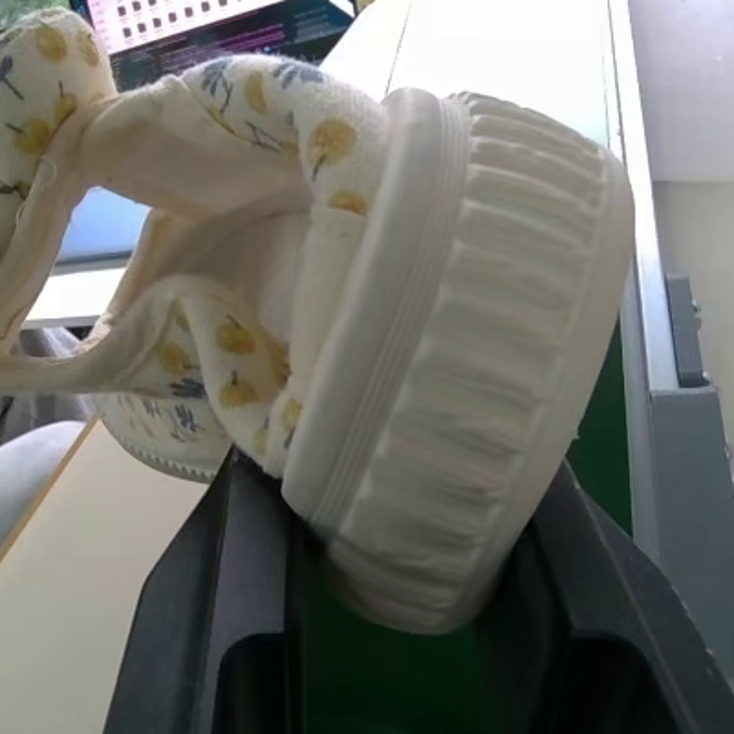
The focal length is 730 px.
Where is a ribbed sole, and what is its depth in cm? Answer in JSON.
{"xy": [465, 345], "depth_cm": 6.1}
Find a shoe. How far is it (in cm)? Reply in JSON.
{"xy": [368, 297], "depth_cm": 6.0}
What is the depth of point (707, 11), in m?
0.341
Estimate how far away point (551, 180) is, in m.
0.064
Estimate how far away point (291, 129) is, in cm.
7.3
